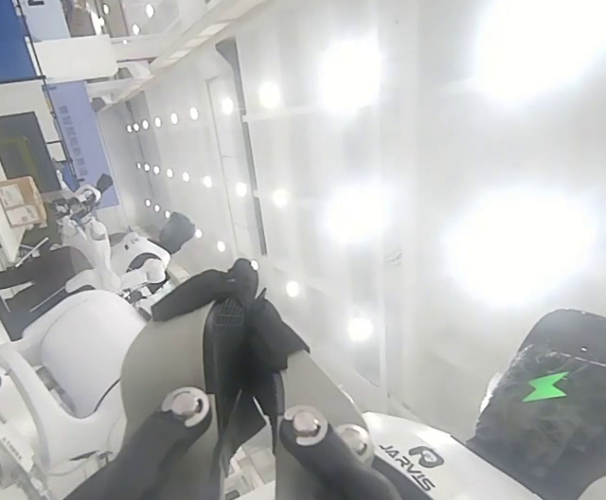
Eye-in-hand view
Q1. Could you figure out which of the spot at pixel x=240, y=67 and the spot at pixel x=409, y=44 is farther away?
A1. the spot at pixel x=240, y=67

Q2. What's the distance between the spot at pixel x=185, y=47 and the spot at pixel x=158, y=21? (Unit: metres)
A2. 0.66 m

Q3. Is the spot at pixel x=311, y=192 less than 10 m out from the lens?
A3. yes

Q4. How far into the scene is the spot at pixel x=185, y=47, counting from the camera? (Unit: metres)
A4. 6.07 m

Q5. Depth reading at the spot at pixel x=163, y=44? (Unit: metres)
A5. 6.24 m

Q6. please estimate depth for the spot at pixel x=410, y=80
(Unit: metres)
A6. 3.26 m

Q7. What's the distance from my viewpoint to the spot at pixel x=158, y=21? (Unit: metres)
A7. 6.29 m

